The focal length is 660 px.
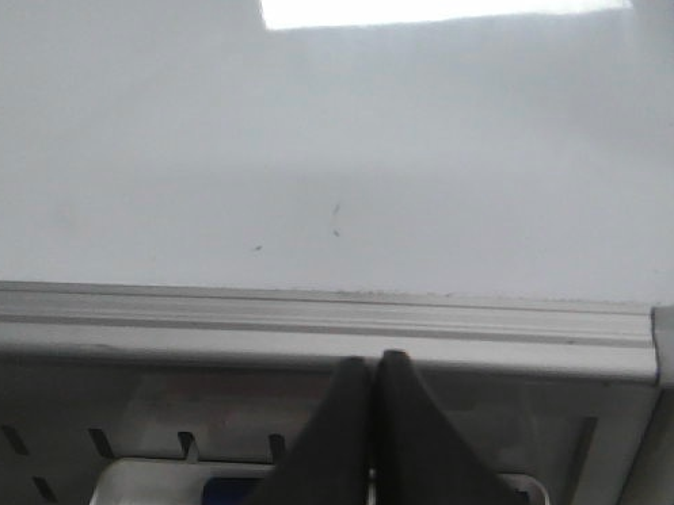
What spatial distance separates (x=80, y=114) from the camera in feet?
0.661

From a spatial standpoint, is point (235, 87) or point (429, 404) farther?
point (235, 87)

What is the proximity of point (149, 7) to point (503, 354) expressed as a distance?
0.472 feet

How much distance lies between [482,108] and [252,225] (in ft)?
0.243

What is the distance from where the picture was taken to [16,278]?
0.649 ft

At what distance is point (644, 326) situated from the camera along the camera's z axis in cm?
17.3

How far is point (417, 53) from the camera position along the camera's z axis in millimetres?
190

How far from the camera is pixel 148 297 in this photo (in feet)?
0.633

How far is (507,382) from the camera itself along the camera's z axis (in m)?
0.184

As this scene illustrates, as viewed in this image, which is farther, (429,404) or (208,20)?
(208,20)

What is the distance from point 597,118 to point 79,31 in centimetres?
15.4

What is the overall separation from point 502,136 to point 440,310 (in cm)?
5.3

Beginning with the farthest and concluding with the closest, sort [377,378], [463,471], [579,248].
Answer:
[579,248] → [377,378] → [463,471]

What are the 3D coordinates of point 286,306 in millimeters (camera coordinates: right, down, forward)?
(-14, 15, 187)

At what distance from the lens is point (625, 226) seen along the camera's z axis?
7.03 inches

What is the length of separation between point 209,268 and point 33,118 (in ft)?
0.233

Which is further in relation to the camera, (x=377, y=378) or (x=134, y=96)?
(x=134, y=96)

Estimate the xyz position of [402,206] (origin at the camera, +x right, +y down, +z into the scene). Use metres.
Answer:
(0.019, -0.013, 0.188)

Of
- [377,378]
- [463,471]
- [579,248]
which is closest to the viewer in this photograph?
[463,471]

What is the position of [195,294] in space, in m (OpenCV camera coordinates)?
(-0.040, 0.012, 0.191)

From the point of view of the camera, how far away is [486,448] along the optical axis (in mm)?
238

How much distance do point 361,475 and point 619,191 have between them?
133mm

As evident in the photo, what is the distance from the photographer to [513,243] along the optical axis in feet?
0.602
